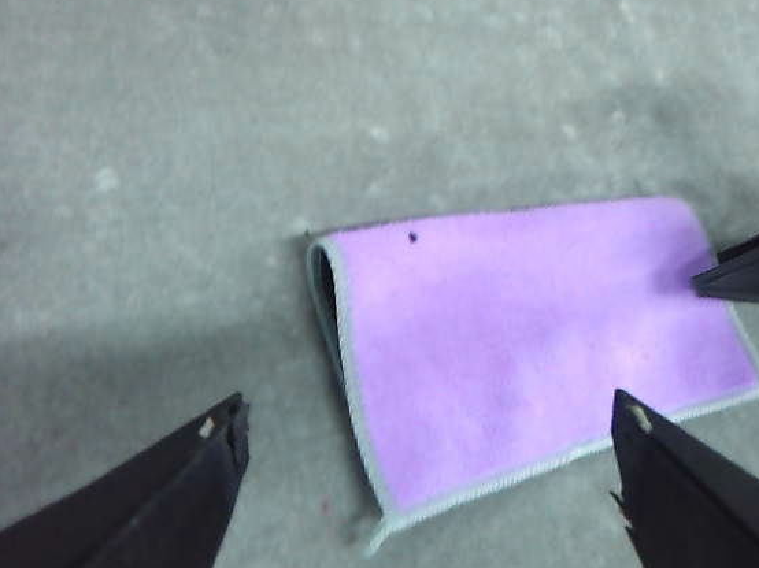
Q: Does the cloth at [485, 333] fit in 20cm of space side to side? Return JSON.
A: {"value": true}
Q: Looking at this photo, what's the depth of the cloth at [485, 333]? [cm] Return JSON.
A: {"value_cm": 29.2}
